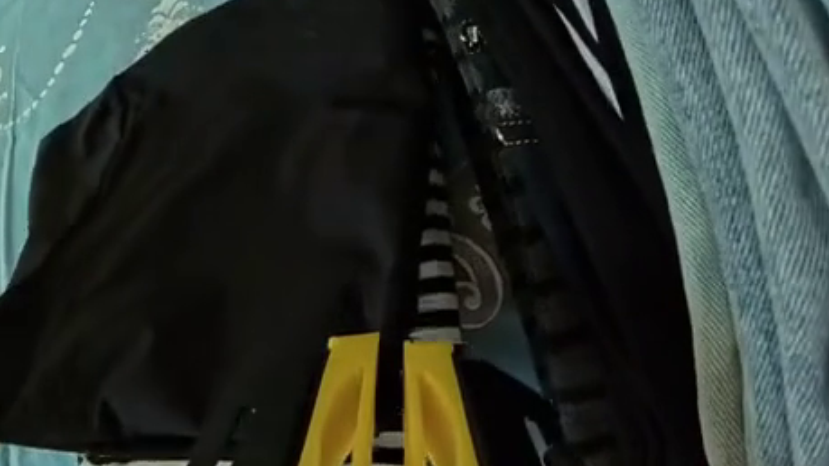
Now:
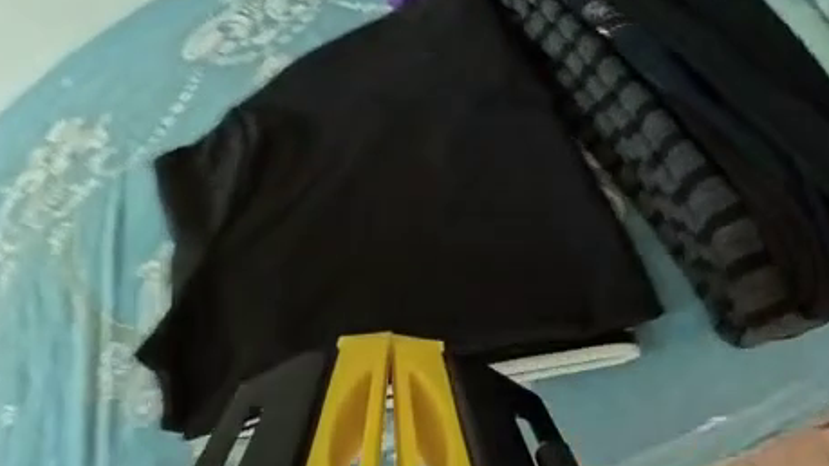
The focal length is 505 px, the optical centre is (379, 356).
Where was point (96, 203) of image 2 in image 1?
out of view
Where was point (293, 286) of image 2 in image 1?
[156, 349]
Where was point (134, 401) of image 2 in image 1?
hidden
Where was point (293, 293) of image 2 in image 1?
[156, 359]
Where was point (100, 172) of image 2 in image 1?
out of view
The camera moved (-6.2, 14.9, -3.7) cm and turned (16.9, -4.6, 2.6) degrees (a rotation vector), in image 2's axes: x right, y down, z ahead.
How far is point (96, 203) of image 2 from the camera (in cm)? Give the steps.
Match in image 1: out of view, so can't triangulate
Depth: about 60.9 cm
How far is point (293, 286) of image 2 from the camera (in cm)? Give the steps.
Match in image 1: (156, 349)
Lens distortion: too large to triangulate
Depth: about 36.1 cm
